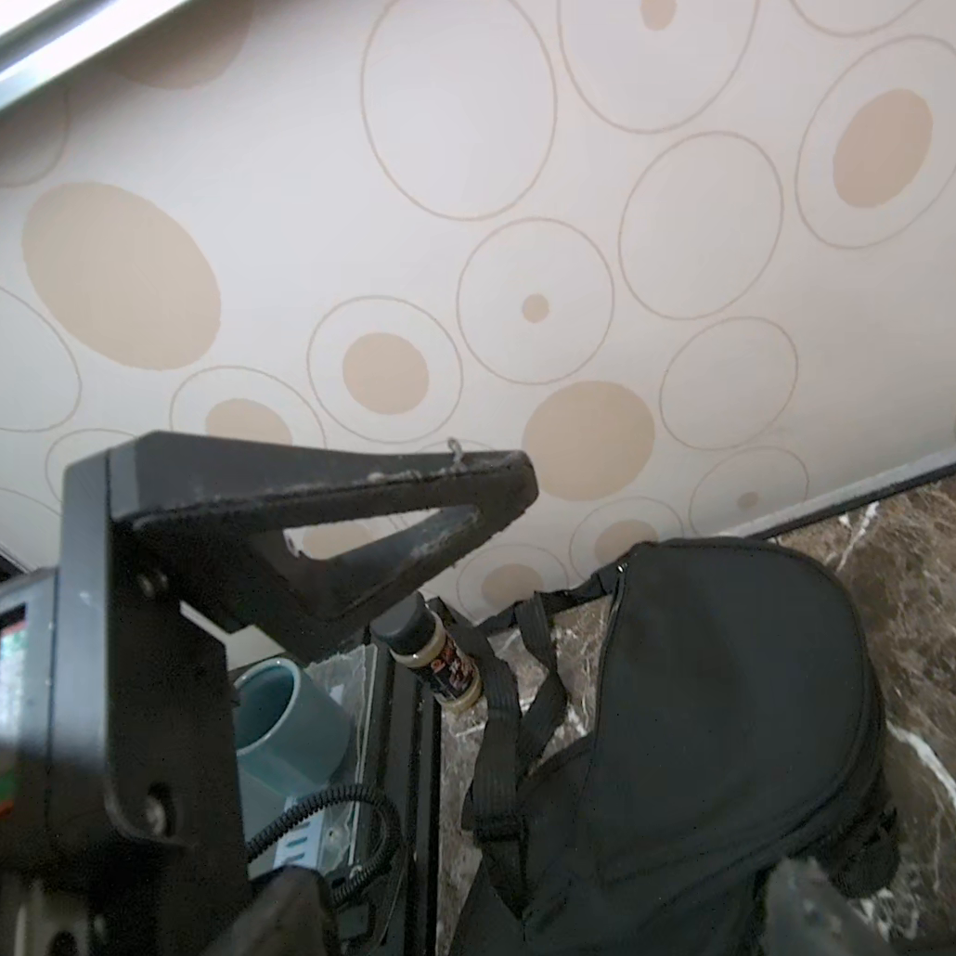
Query: Robot, how far are your fingertips from the black bag at pixel (725,769)?
[A] 292 millimetres
[B] 2118 millimetres
[C] 565 millimetres
[D] 1093 millimetres
Result: A
